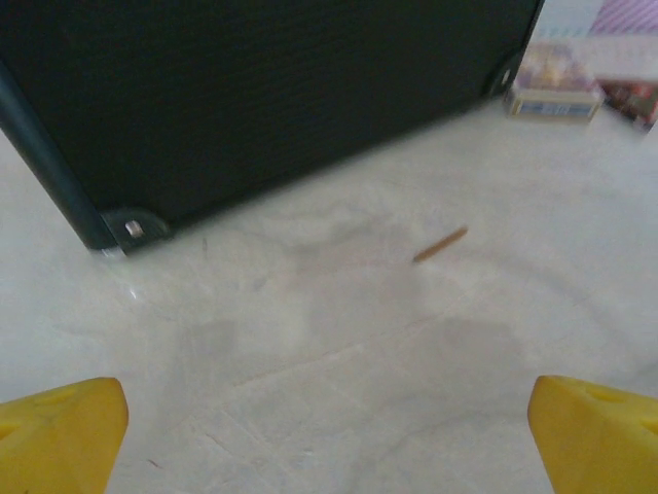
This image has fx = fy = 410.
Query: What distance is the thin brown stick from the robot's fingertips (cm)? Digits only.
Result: 14.8
